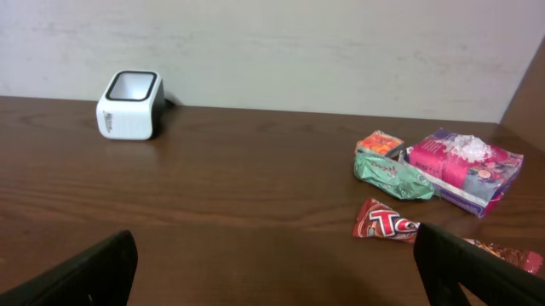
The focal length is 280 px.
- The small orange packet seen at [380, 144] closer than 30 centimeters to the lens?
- No.
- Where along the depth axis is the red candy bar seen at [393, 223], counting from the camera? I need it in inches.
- 11.9 inches.
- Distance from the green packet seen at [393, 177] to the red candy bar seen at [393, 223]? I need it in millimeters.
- 99 millimeters.
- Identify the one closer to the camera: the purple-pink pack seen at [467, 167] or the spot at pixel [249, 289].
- The spot at pixel [249, 289].
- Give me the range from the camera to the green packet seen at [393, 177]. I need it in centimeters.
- 38.3 centimeters.
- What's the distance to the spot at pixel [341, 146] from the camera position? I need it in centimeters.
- 50.2 centimeters.
